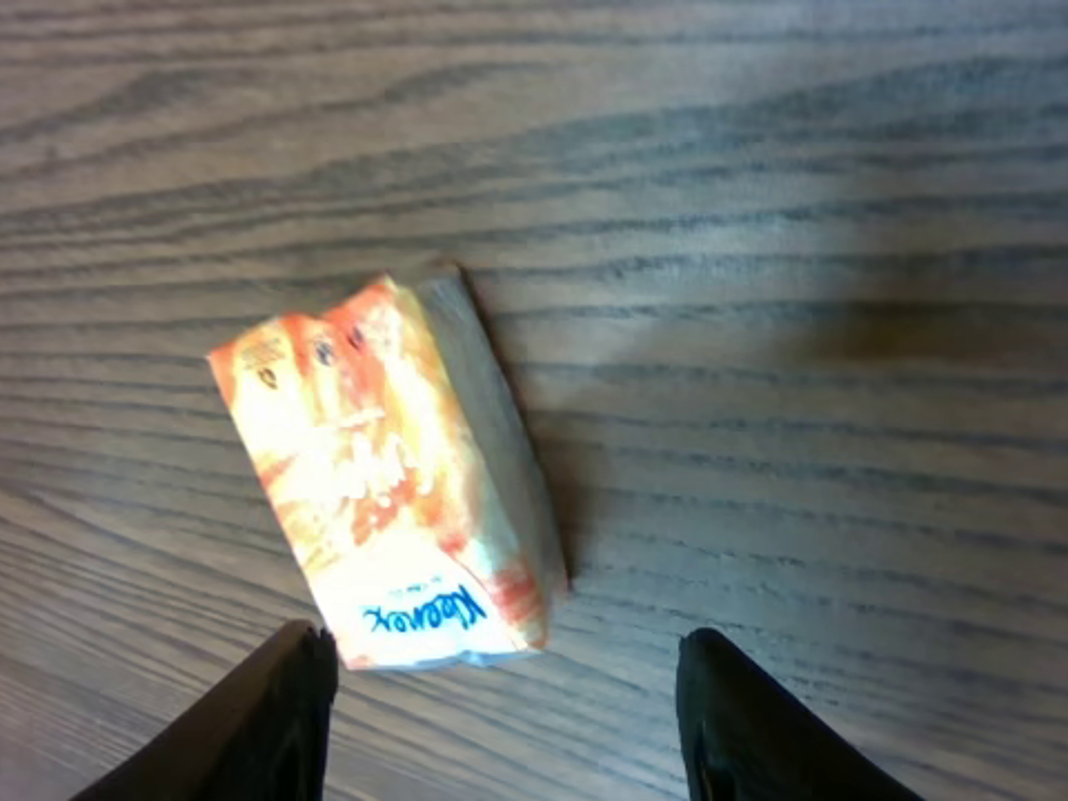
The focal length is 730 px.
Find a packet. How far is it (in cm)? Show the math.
Position in the image: (366, 397)
Opposite edges: (330, 309), (478, 662)
Apparent size = √((478 - 330)² + (662 - 309)²) = 383 px
Physical size ≈ 7.1 cm
Depth = focal length · physical size / apparent size = 730 · 7.1 / 383 = 13.5 cm
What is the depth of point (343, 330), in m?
0.128
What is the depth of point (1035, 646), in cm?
12.4
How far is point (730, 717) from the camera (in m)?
0.073
